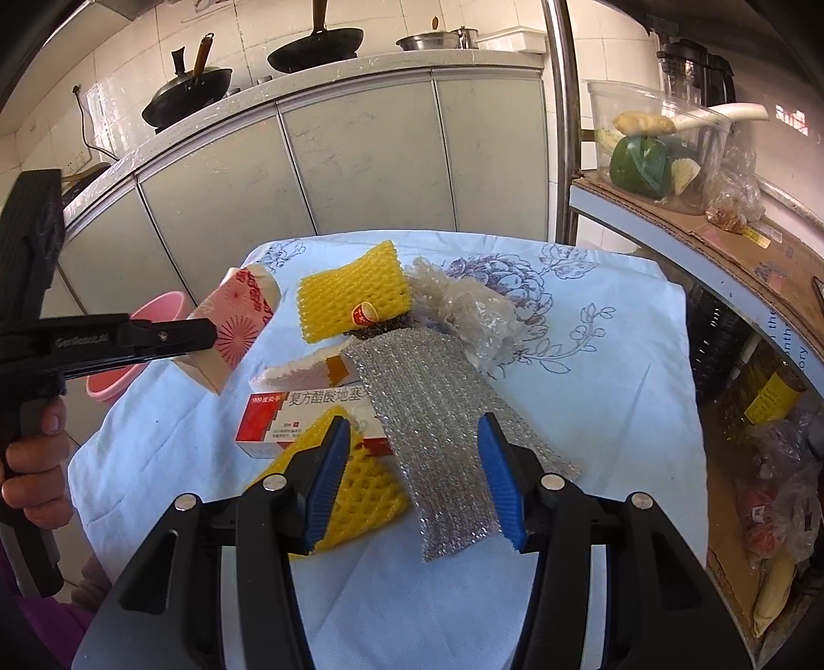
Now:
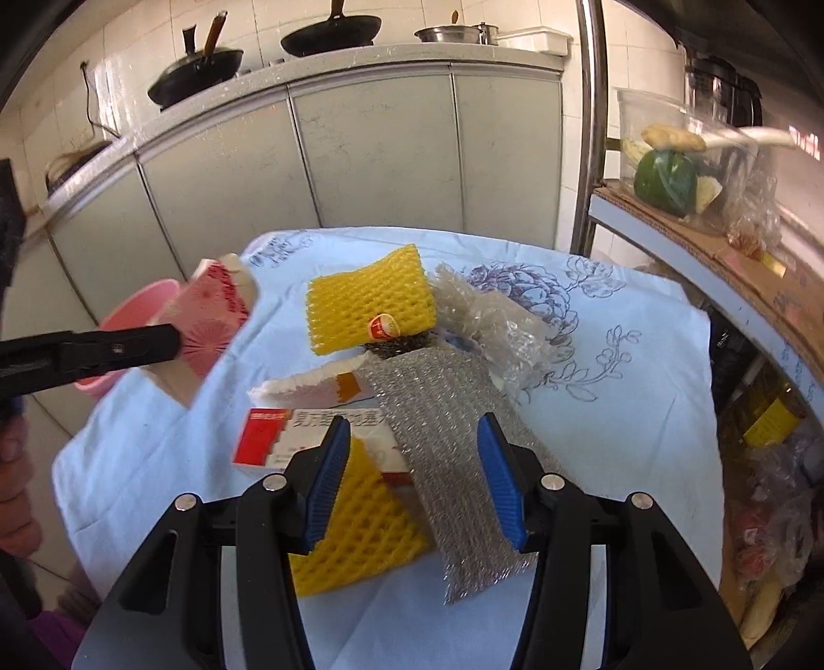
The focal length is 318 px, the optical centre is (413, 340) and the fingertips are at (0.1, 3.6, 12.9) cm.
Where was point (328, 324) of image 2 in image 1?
[317, 315]
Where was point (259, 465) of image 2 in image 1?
[258, 441]
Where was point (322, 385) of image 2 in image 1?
[314, 369]
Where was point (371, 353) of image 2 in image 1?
[355, 337]
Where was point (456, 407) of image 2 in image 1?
[428, 377]
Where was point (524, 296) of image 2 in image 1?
[500, 283]
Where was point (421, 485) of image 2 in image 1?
[398, 449]
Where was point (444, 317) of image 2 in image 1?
[423, 306]
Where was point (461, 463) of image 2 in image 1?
[434, 426]
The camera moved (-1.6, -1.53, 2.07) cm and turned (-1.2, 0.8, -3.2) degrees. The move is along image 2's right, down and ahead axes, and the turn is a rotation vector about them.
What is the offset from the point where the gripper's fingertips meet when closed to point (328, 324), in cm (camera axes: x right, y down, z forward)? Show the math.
Match in image 1: (317, 315)
Lens distortion: too large to triangulate
Estimated depth ≈ 18.9 cm
Right of the camera = (x - centre x) × depth / focal length = (328 - 413) × 18.9 / 318 = -5.1 cm
Down from the camera = (y - centre y) × depth / focal length = (324 - 340) × 18.9 / 318 = -1.0 cm
From the fingertips = (right, down, depth) - fingertips = (-5.1, -1.0, 18.9) - (0.1, 3.6, 12.9) = (-5.2, -4.6, 6.0) cm
Between the fingers? no
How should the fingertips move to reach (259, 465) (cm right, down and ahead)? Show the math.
Match in image 1: (258, 441)
Lens distortion: too large to triangulate
Estimated depth ≈ 14.8 cm
Right of the camera ≈ -8.3 cm
Down from the camera ≈ 6.7 cm
From the fingertips = (right, down, depth) - fingertips = (-8.3, 6.7, 14.8) - (0.1, 3.6, 12.9) = (-8.4, 3.1, 1.9) cm
Between the fingers? no
